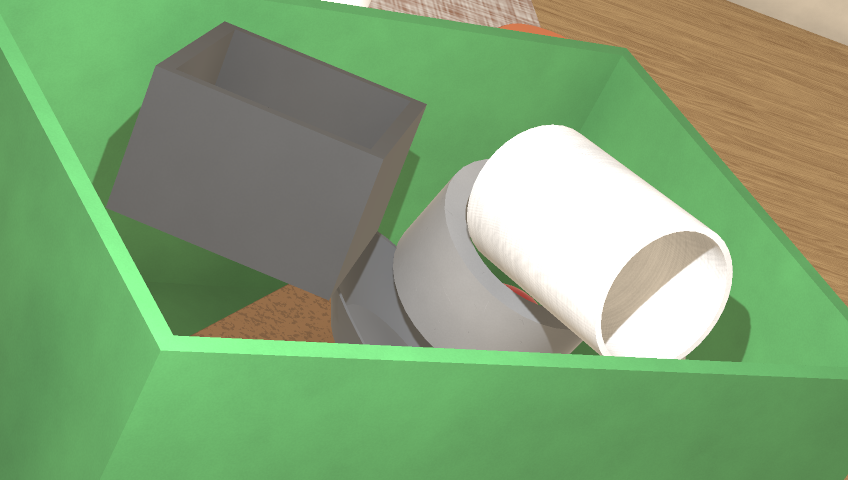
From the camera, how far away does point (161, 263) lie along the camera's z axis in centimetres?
109.0

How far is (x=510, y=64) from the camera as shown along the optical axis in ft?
3.633

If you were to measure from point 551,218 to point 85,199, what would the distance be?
0.231 meters

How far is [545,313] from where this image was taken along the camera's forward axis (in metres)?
1.018

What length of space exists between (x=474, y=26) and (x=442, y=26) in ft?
0.075

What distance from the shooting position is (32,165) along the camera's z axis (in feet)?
2.770

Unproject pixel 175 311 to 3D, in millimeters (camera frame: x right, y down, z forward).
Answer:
(-122, 35, 1083)

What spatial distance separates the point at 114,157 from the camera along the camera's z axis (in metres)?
1.032

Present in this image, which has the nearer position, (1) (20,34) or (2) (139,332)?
(2) (139,332)

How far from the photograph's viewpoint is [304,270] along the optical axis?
2.946ft

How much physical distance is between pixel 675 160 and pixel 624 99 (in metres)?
0.052

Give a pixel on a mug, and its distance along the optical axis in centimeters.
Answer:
(586,236), 93.9 centimeters

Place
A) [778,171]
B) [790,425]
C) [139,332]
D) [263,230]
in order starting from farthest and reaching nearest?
[778,171], [790,425], [263,230], [139,332]

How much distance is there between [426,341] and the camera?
106.6 cm

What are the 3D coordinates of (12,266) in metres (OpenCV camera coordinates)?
(-0.159, 0.010, 0.853)

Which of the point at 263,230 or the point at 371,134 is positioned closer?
the point at 263,230

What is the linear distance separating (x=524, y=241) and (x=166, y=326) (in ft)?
0.791

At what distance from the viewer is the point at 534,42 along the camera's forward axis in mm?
1105
